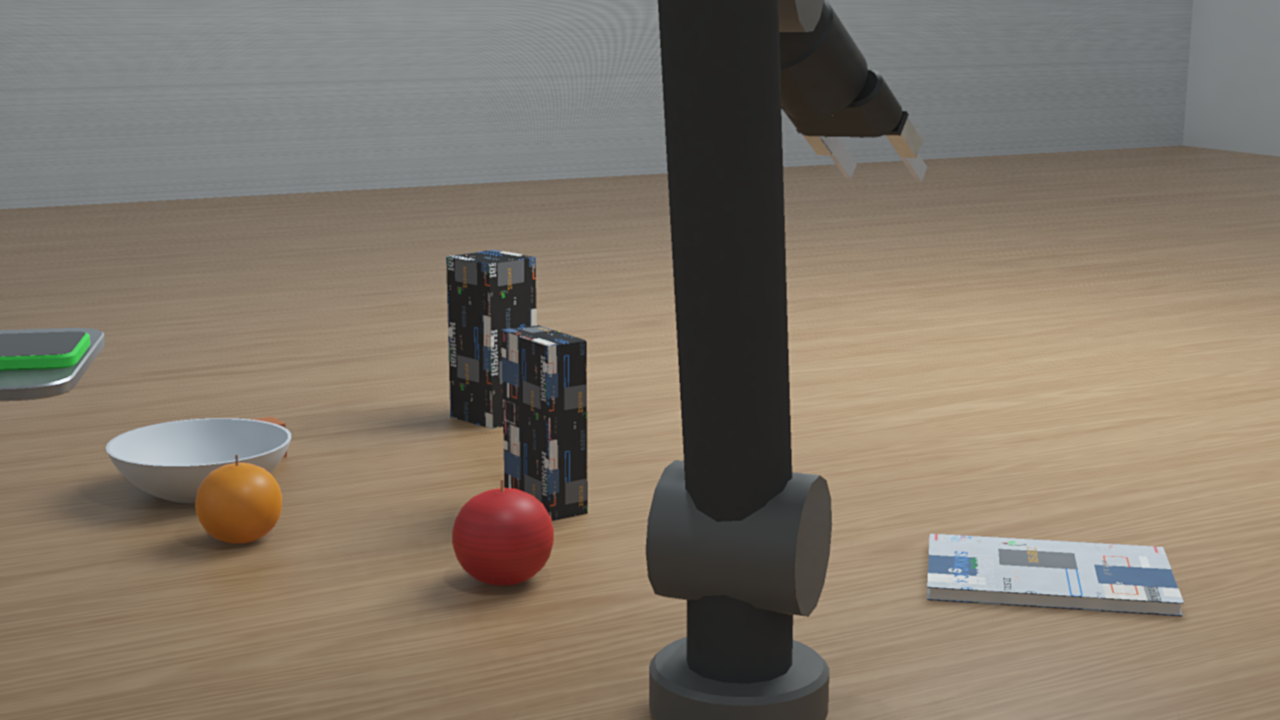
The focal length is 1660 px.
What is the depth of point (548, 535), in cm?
133.8
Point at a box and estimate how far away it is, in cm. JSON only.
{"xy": [546, 418], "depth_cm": 149.6}
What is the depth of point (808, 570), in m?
1.065
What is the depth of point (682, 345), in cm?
102.6
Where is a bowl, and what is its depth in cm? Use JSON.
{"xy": [194, 450], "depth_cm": 166.3}
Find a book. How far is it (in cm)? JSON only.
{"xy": [1052, 575], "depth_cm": 134.3}
